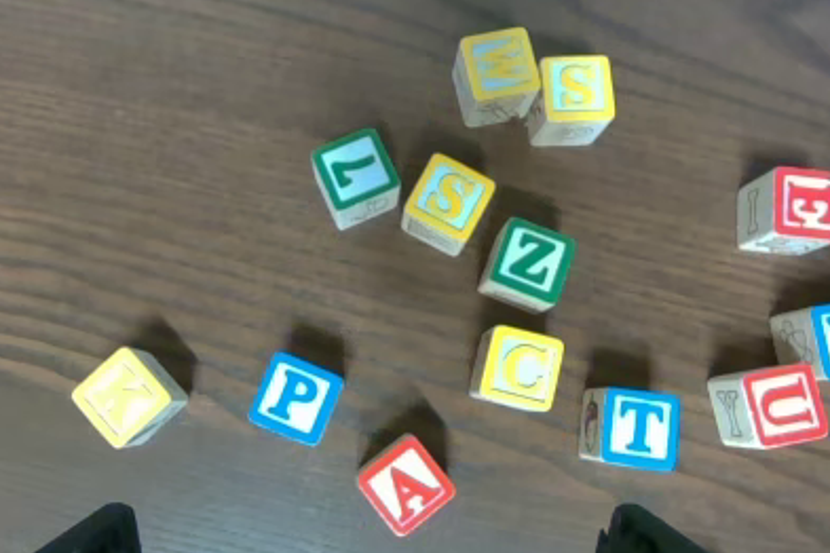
Does the yellow cube at (450, 197) measure over 6.1 centimeters across? (Y/N) N
The green cube at (524, 273) wider than 8 centimeters? (Y/N) N
Relative to the yellow block at (497, 60), where is the green cube at (524, 273) along the camera's left/right, up/down and forward/back axes? right by 0.8 centimeters, down by 9.4 centimeters and back by 1.4 centimeters
Toward the yellow cube at (450, 197) in the image: is the yellow block at (497, 60) moved up or down? down
If the fingers spread to 7 centimeters, is the yellow block at (497, 60) too wide for them? (Y/N) N
